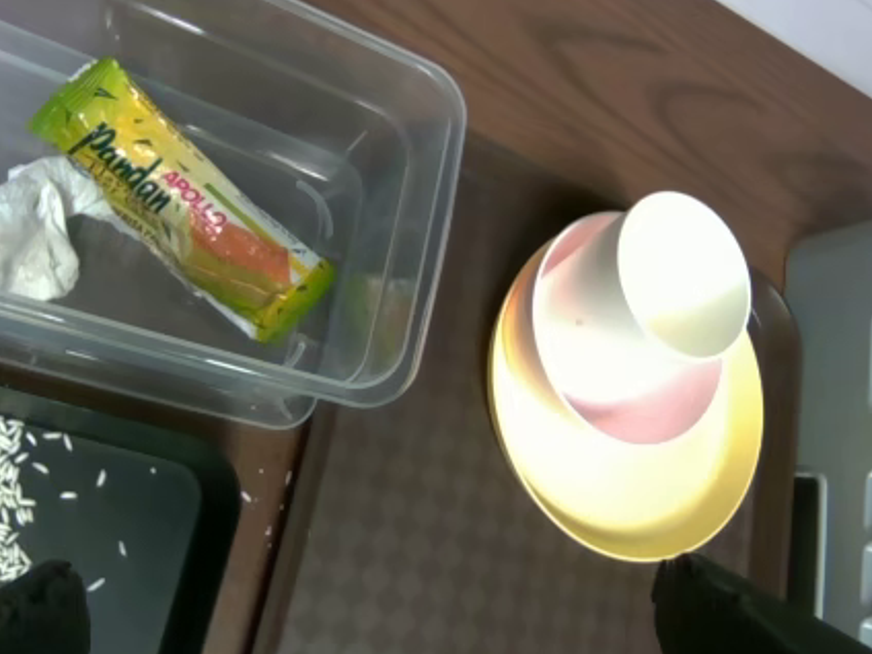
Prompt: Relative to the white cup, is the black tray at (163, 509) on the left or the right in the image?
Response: left

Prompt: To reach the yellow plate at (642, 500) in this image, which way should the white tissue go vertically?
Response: down

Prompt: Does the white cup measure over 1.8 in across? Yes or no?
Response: yes

